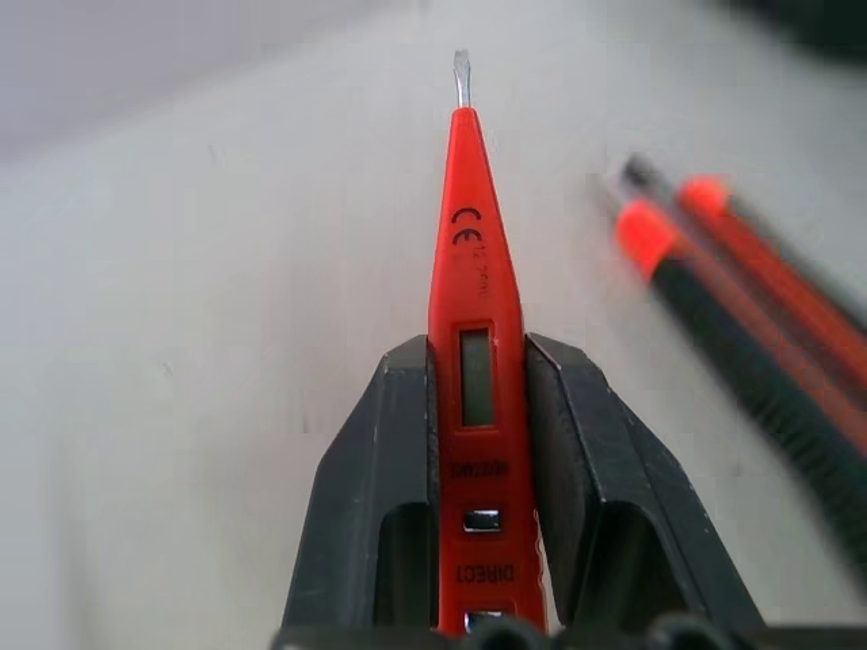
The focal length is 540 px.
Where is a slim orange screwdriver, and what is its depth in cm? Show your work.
Location: (474, 313)
Edge pixels: (428, 344), (523, 341)
Size in pixels = sqrt((523 - 428)^2 + (344 - 341)^2) = 95 px
Actual size ≈ 1.6 cm
Depth = focal length * actual size / size in pixels = 540 * 1.6 / 95 = 9.1 cm
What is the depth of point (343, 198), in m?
0.154
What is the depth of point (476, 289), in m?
0.091
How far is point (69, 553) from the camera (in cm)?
11.1
